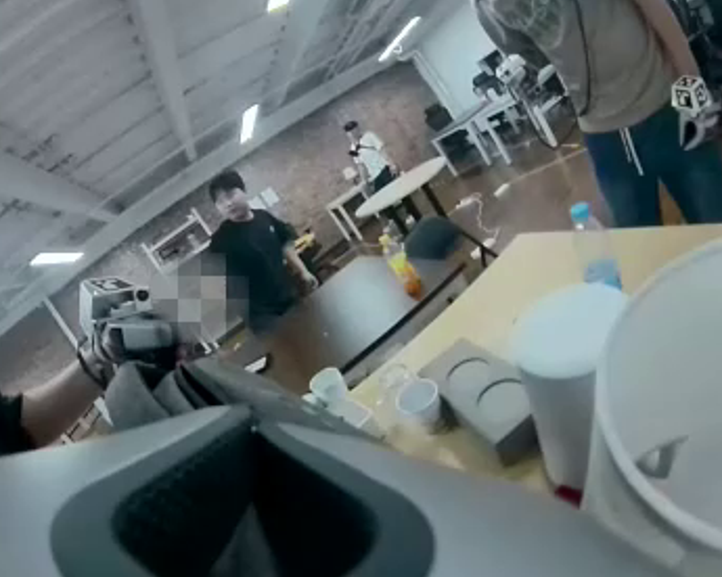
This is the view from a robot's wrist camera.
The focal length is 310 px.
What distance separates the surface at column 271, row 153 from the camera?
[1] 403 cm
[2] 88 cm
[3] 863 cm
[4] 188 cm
[1]

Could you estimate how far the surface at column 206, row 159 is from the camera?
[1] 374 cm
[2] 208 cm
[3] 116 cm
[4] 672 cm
[1]

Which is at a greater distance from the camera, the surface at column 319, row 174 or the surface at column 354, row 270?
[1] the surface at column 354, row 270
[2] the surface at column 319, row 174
[2]

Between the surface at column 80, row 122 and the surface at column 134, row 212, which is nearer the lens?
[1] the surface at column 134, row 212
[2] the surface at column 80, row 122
[2]

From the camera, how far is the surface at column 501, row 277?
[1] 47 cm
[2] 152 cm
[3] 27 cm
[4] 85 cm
[4]

